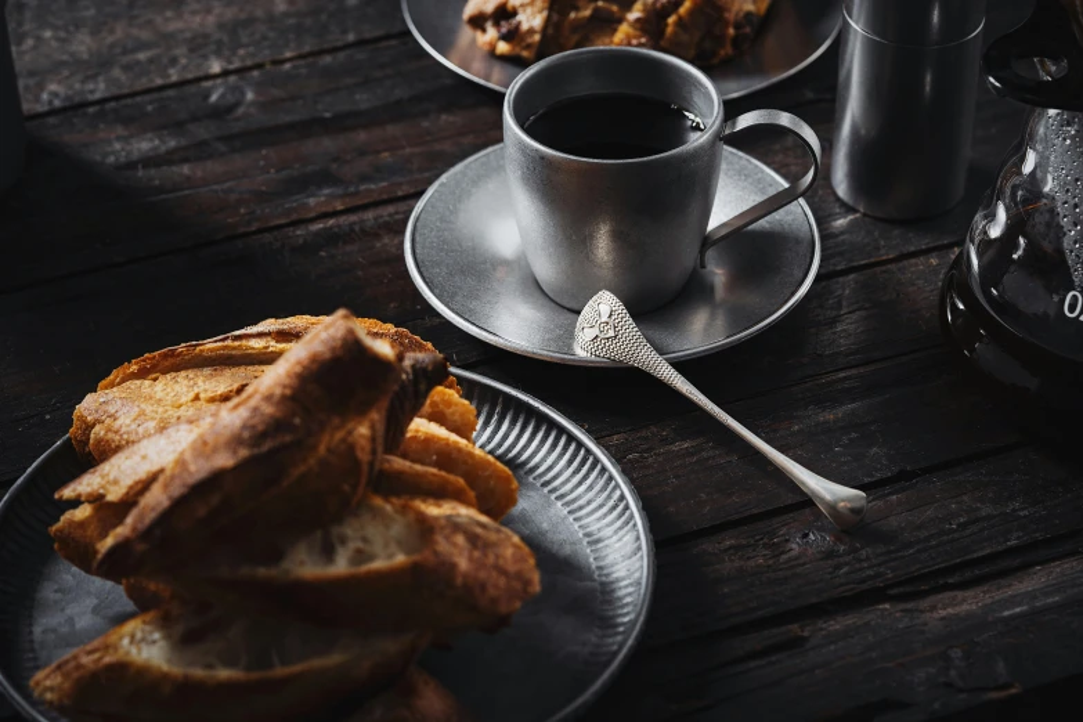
The pewter coffee cup width?
A: 9 cm
B: 85 cm
C: 19 cm
D: 41 cm
A
Depth of the metal plate at pixel (x=542, y=328) from the viewer?
A: 38 cm
B: 67 cm
C: 22 cm
B
Can u tell how long the metal plate at pixel (x=542, y=328) is
A: 15 cm
B: 10 cm
A
Could you estimate how far the pewter coffee cup is from the camera?
A: 11 cm
B: 36 cm
C: 20 cm
D: 64 cm
D
